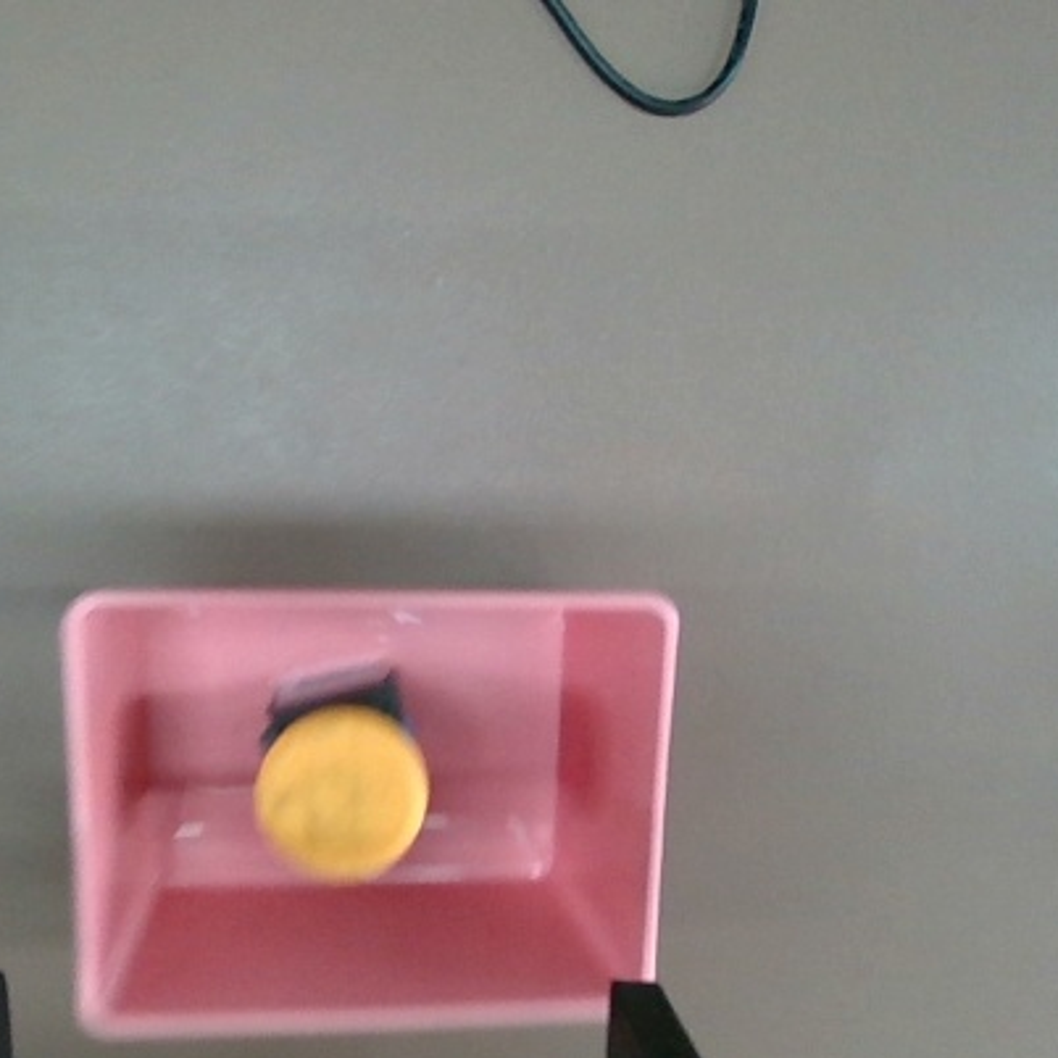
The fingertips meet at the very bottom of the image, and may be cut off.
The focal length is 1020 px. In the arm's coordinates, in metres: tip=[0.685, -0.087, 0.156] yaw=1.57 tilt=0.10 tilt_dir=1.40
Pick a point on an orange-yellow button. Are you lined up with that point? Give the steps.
Orange-yellow button: at (340, 782)
Where the gripper would land: (305, 855)
Error right in the image ≈ 0.008 m
Error up in the image ≈ 0.017 m
Image right, in the arm's axes = (cos(yaw), sin(yaw)) = (cos(1.57), sin(1.57)) = (0.001, 1.000)
Image up, in the arm's axes = (-sin(yaw), cos(yaw)) = (-1.000, 0.001)
Move = error right × image right + error up × image up = 0.008 × (0.001, 1.000) + 0.017 × (-1.000, 0.001) = (-0.017, 0.008) m
New position = tip + move = (0.685, -0.087) + (-0.017, 0.008) = (0.668, -0.079) m
Distance to move = √((-0.017)² + 0.008²) = 0.019 m
Lined up (within 0.02 m)? 0.019 < 0.02, so yes
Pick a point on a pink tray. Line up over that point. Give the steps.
Pink tray: at (522, 901)
Where the gripper would land: (305, 855)
Error right in the image ≈ 0.067 m
Error up in the image ≈ -0.041 m
Image right, in the arm's axes = (cos(yaw), sin(yaw)) = (cos(1.57), sin(1.57)) = (0.001, 1.000)
Image up, in the arm's axes = (-sin(yaw), cos(yaw)) = (-1.000, 0.001)
Move = error right × image right + error up × image up = 0.067 × (0.001, 1.000) + (-0.041) × (-1.000, 0.001) = (0.041, 0.067) m
New position = tip + move = (0.685, -0.087) + (0.041, 0.067) = (0.726, -0.020) m
Distance to move = √(0.041² + 0.067²) = 0.079 m
Lined up before moving (within 0.02 m)? 0.079 ≥ 0.02, so no
